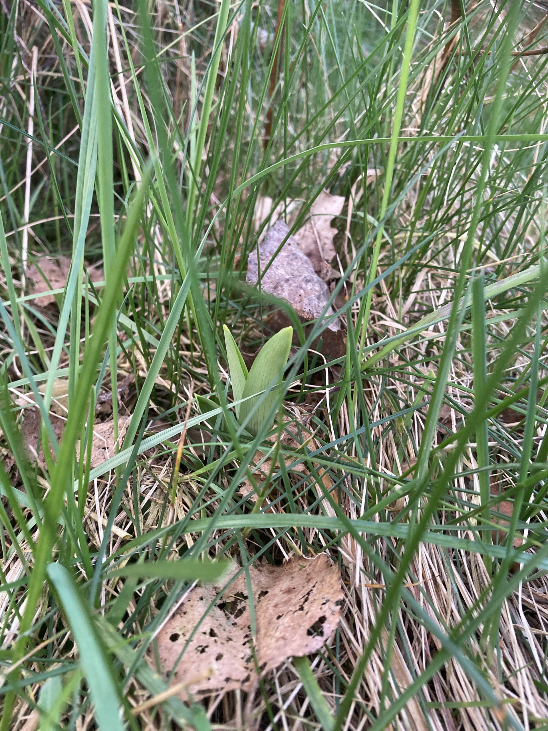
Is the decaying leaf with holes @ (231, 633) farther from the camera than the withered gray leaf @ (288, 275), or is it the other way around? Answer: The withered gray leaf
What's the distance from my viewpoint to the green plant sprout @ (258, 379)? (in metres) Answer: Approximately 0.19 metres
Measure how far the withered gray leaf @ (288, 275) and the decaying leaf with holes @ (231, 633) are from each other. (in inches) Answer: Approximately 6 inches
